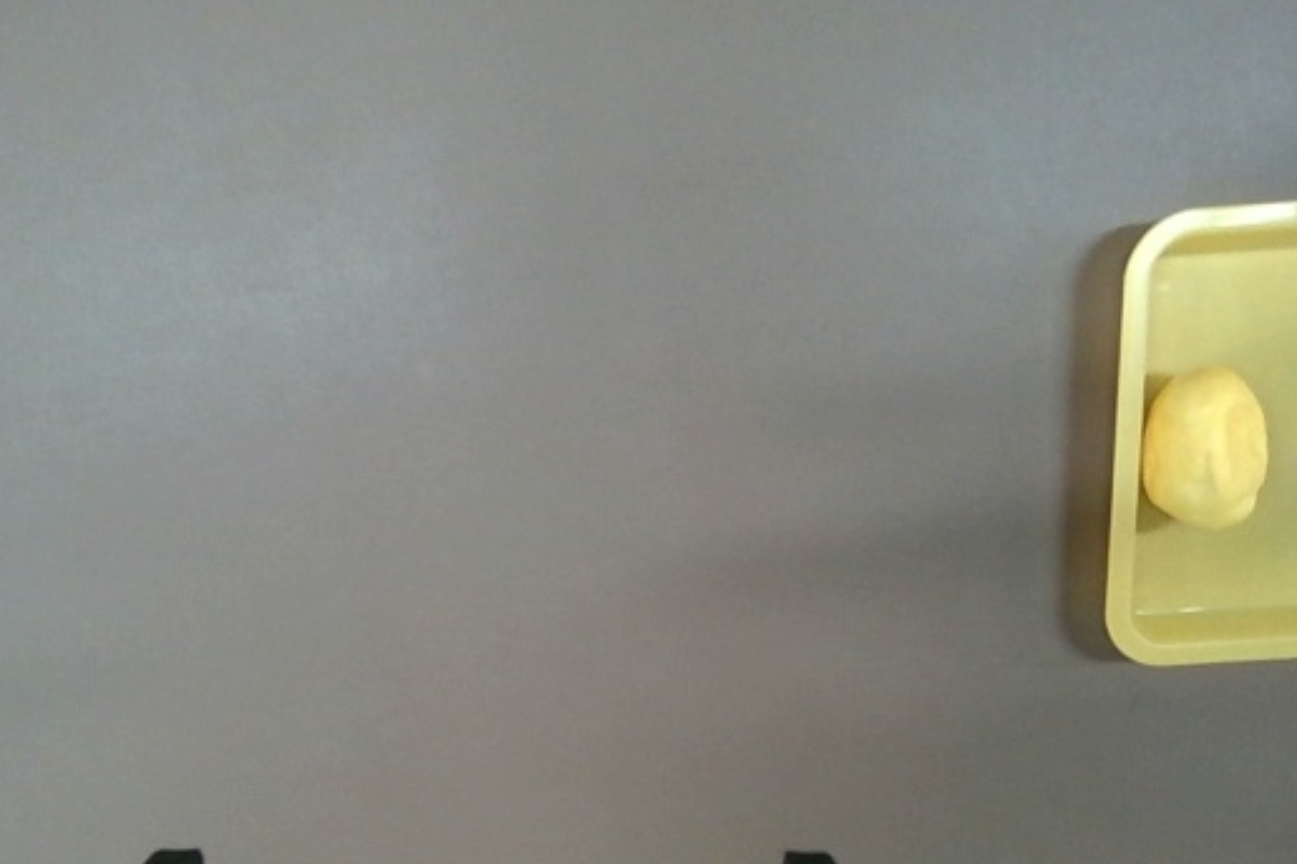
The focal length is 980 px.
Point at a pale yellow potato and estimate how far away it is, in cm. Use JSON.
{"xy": [1207, 421], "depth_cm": 52.9}
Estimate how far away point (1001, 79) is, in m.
0.53
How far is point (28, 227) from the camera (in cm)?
57.3
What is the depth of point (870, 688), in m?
0.61
